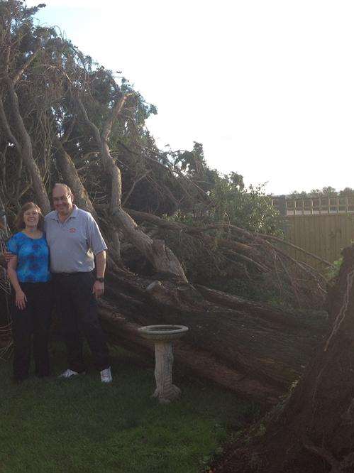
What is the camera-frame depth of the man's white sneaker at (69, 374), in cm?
552.3
